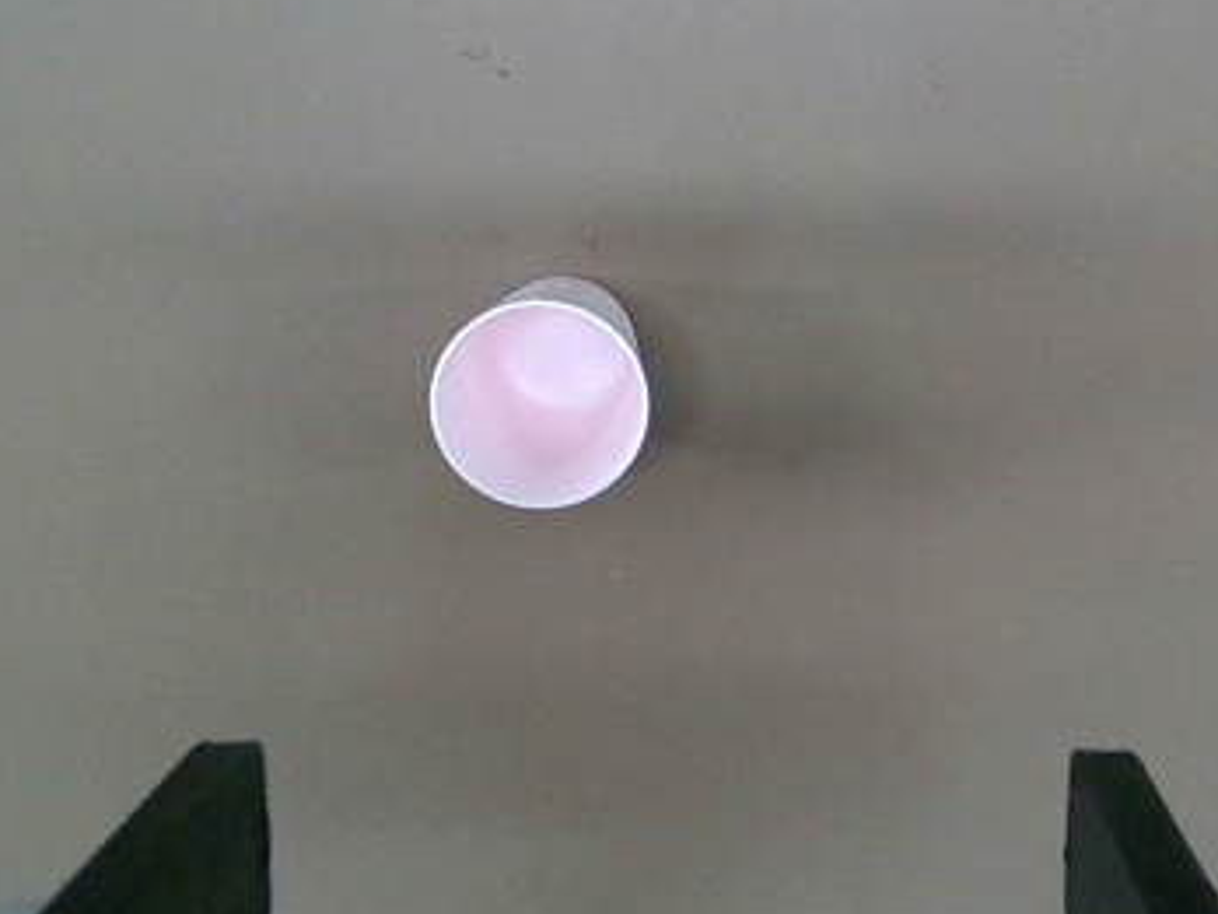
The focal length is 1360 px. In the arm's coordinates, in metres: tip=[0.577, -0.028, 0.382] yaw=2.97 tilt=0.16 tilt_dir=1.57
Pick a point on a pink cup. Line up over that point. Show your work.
Pink cup: at (544, 383)
Where the gripper would land: (705, 187)
Offset right in the picture ≈ -0.068 m
Offset up in the picture ≈ -0.079 m
Picture right, in the arm's axes = (cos(yaw), sin(yaw)) = (cos(2.97), sin(2.97)) = (-0.985, 0.171)
Picture up, in the arm's axes = (-sin(yaw), cos(yaw)) = (-0.171, -0.985)
Move = offset right * picture right + offset up * picture up = -0.068 * (-0.985, 0.171) + (-0.079) * (-0.171, -0.985) = (0.080, 0.066) m
Target = tip + move = (0.577, -0.028) + (0.080, 0.066) = (0.657, 0.038) m
Length of the move = sqrt(0.080^2 + 0.066^2) = 0.104 m
Lined up to begin with (within 0.02 m)? 0.104 >= 0.02, so no
